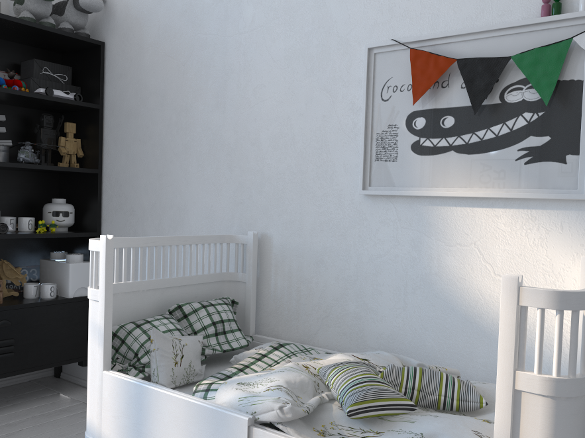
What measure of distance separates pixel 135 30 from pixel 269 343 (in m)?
1.63

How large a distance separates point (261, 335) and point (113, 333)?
0.61 metres

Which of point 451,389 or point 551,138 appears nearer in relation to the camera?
point 451,389

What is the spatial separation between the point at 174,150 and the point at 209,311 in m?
0.84

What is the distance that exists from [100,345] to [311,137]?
98cm

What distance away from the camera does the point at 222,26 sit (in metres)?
2.36

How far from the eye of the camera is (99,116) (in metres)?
2.83

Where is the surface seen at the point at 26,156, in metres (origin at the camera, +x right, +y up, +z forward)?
(-1.15, 0.27, 2.59)

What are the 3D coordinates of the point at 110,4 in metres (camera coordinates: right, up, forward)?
(-0.86, 1.01, 2.81)

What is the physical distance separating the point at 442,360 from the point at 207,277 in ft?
2.95

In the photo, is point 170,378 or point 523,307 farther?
point 170,378

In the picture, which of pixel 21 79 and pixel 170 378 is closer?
pixel 170 378

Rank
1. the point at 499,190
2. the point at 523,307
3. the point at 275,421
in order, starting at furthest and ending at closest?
the point at 499,190 → the point at 275,421 → the point at 523,307

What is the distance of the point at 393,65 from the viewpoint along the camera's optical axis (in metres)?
1.87

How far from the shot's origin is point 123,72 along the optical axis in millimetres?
2755

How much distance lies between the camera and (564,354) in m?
1.57

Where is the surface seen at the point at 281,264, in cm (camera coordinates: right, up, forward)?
(-4, -17, 218)

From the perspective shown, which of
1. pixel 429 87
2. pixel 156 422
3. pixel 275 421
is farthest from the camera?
pixel 429 87

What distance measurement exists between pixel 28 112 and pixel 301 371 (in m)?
2.12

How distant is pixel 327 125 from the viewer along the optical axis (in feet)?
6.73

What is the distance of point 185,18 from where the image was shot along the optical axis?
2.50 m

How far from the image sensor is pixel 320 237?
6.79ft

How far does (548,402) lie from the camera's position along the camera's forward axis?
37.9 inches
